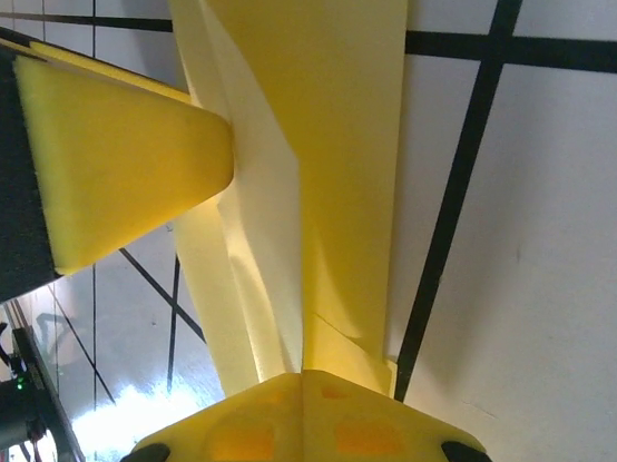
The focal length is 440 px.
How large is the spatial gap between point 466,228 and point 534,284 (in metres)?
0.014

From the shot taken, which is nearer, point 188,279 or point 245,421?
point 245,421

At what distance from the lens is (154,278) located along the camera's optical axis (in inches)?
7.18

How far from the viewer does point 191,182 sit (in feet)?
0.278

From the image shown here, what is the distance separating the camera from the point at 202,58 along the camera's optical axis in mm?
129

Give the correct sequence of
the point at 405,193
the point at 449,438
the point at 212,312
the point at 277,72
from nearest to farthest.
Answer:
the point at 449,438 → the point at 405,193 → the point at 277,72 → the point at 212,312

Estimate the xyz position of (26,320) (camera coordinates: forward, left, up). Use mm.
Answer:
(461, 306, -97)

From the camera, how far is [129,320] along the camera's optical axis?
21.2cm

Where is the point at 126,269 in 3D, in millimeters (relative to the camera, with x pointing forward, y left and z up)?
(207, 87, -19)

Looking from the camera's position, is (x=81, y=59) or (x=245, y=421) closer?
(x=245, y=421)

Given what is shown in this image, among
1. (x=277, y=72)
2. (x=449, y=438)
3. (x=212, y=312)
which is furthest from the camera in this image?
(x=212, y=312)

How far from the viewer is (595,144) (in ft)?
0.203

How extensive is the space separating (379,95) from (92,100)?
0.052 metres

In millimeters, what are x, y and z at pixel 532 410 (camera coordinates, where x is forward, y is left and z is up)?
(72, -36, -29)

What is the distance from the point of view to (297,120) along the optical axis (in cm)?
10.3

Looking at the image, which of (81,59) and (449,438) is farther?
(81,59)

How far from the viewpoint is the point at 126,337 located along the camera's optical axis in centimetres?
21.8

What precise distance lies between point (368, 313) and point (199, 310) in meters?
0.072

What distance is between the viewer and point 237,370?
5.21 inches

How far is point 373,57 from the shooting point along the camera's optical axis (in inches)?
3.42

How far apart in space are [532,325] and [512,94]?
0.036 metres

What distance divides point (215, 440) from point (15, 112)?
5.8 cm

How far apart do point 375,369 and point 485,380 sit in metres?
0.024
